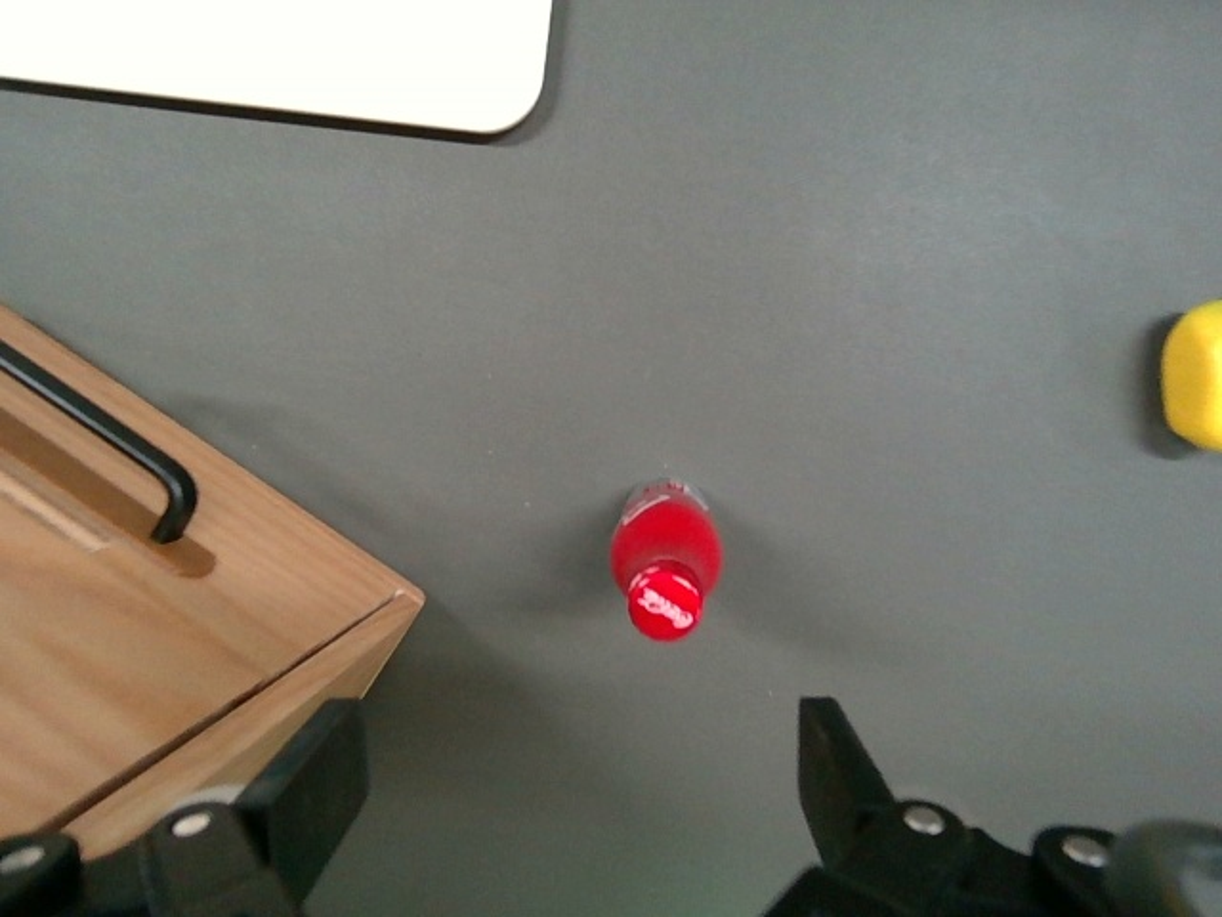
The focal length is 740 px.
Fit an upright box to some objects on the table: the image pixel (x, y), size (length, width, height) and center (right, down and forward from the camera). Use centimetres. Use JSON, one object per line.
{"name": "red bottle", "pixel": [667, 547], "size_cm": [4.6, 4.1, 18.4], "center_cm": [2.5, 3.5, 35.4]}

